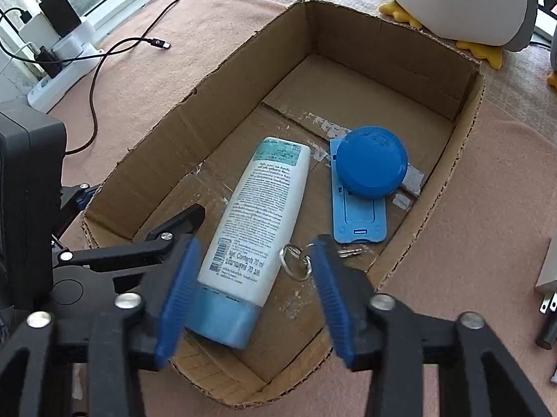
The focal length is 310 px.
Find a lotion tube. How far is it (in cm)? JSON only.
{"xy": [256, 216], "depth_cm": 18.7}
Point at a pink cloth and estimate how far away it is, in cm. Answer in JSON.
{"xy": [490, 216], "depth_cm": 18.0}
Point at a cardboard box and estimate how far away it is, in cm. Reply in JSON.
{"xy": [467, 120], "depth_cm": 16.4}
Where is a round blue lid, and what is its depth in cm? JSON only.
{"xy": [372, 163], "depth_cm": 19.3}
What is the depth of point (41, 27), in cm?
32.3
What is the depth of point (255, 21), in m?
0.340
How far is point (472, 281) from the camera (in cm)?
16.3
